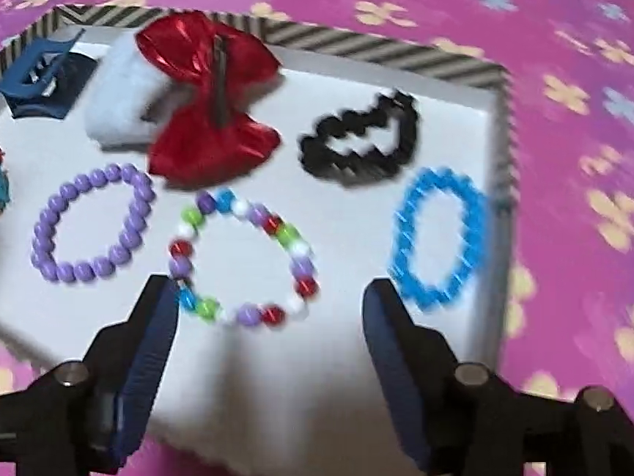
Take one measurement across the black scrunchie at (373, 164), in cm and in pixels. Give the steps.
True size ~ 6.5 cm
Opposite edges: (304, 168), (417, 123)
Size in the image = sqrt((417 - 304)**2 + (168 - 123)**2) = 122 px
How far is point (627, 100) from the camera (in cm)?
25.3
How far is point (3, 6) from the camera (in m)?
0.434
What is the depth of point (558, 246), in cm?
18.7
